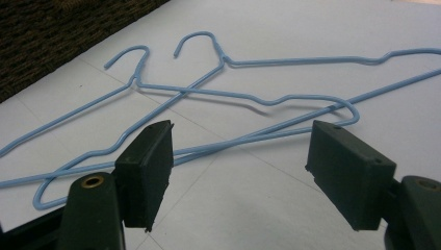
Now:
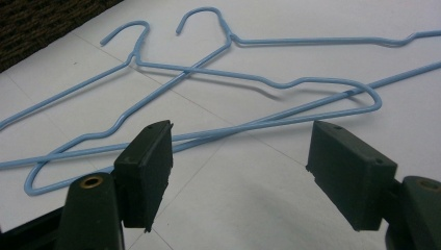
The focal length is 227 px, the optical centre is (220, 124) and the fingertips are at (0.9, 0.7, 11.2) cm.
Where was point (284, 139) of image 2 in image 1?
[273, 151]
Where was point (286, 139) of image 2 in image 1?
[275, 151]
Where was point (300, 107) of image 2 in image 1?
[287, 122]
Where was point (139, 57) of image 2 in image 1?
[140, 79]
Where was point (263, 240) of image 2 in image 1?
[253, 245]
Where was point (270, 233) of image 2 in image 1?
[260, 239]
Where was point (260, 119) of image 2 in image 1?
[251, 133]
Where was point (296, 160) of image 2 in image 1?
[284, 171]
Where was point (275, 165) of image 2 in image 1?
[264, 175]
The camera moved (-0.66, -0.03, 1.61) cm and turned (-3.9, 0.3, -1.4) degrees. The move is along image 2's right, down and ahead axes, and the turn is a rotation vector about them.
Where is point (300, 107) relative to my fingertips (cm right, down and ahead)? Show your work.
Match in image 1: (287, 122)
Lens distortion: small
With the camera's turn undone = (287, 122) rotated by (3.9, -0.3, 1.4) degrees = (286, 108)
Shift in x = 286 - 300 = -14 px
Pixels from centre = 286 - 220 = 66 px
Depth = (focal length × move right - pixels from centre × move ahead) / shift = (227 × (-0.66) - 66 × 1.61) / (-14) = (-149.82 - 106.26) / (-14) = -256.08 / (-14) = 18.3 cm
Right of the camera = (x - centre x) × depth / focal length = (300 - 220) × 18.3 / 227 = 6.4 cm
Down from the camera = (y - centre y) × depth / focal length = (107 - 124) × 18.3 / 227 = -1.4 cm
Offset = (right, down, depth) - fingertips = (6.4, -1.4, 18.3) - (0.9, 0.7, 11.2) = (5.5, -2.1, 7.1) cm
Is that point where the fingertips would close? no
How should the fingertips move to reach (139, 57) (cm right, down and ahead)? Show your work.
Match in image 1: (140, 79)
Lens distortion: small
With the camera's turn undone = (140, 79) rotated by (3.9, -0.3, 1.4) degrees = (139, 61)
Shift in y = 61 - 57 = 4 px, too small to triangulate
Estimated depth ≈ 24.9 cm
Right of the camera = (x - centre x) × depth / focal length = (139 - 220) × 24.9 / 227 = -8.9 cm
Down from the camera = (y - centre y) × depth / focal length = (57 - 124) × 24.9 / 227 = -7.3 cm
Offset = (right, down, depth) - fingertips = (-8.9, -7.3, 24.9) - (0.9, 0.7, 11.2) = (-9.8, -8.0, 13.7) cm
Is that point where the fingertips would close? no
